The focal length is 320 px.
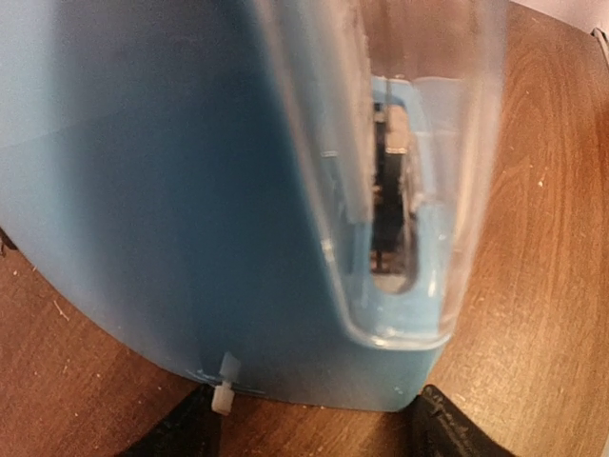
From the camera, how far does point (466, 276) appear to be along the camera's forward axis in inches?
4.74

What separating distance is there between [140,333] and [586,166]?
243 mm

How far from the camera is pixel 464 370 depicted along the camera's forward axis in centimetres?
10.1

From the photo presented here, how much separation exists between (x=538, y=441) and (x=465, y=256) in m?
0.082

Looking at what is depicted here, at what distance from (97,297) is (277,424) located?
0.071 m

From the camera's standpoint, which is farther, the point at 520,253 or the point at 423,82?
the point at 423,82

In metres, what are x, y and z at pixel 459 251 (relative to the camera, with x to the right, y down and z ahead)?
(0.062, 0.006, 0.126)

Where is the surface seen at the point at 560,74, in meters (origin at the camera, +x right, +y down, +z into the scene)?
(0.229, -0.151, 0.208)

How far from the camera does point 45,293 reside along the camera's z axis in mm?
131

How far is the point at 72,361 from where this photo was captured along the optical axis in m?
0.111

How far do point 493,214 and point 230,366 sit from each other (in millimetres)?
129

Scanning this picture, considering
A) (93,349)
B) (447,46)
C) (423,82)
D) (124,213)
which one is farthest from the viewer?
(447,46)

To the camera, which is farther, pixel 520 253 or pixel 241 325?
pixel 520 253

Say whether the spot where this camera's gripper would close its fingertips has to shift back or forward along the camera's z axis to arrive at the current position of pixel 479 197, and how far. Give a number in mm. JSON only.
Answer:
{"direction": "forward", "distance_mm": 47}

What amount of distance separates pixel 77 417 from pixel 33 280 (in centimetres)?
8.8

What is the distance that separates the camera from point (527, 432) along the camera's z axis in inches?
3.33

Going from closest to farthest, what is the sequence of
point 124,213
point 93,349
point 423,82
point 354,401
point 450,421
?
1. point 124,213
2. point 450,421
3. point 354,401
4. point 93,349
5. point 423,82

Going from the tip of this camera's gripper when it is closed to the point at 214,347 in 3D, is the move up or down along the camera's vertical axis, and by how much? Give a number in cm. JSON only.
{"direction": "up", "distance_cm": 2.6}

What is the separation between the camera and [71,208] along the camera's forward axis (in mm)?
47

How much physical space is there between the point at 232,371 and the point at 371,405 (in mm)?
45

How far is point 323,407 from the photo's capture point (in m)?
0.099

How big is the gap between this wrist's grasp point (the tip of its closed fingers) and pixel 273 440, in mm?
22

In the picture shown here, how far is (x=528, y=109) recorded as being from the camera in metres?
0.178

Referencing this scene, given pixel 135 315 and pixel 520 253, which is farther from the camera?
pixel 520 253

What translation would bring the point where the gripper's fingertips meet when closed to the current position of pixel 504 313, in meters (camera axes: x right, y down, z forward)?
(0.076, -0.023, 0.017)

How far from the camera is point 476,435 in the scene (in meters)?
0.061

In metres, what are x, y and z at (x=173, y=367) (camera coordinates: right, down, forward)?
(-0.049, 0.046, 0.100)
